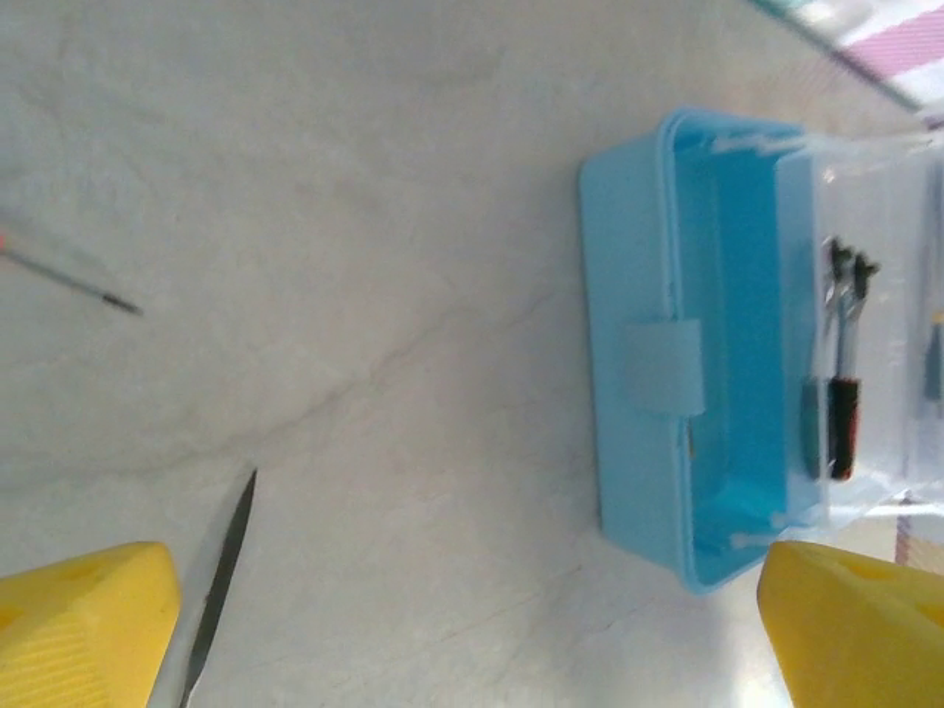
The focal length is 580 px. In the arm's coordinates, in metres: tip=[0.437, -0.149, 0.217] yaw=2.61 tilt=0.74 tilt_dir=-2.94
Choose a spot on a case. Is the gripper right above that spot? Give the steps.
Case: pixel (693, 369)
Where the gripper would land: (218, 444)
Offset right in the image ≈ 0.209 m
Offset up in the image ≈ 0.030 m
Image right, in the arm's axes = (cos(yaw), sin(yaw)) = (cos(2.61), sin(2.61)) = (-0.862, 0.507)
Image up, in the arm's axes = (-sin(yaw), cos(yaw)) = (-0.507, -0.862)
Move = offset right · image right + offset up · image up = 0.209 · (-0.862, 0.507) + 0.030 · (-0.507, -0.862) = (-0.195, 0.080) m
New position = tip + move = (0.437, -0.149) + (-0.195, 0.080) = (0.242, -0.069) m
Distance to move = √((-0.195)² + 0.080²) = 0.211 m
Lined up (within 0.02 m)? 0.211 ≥ 0.02, so no
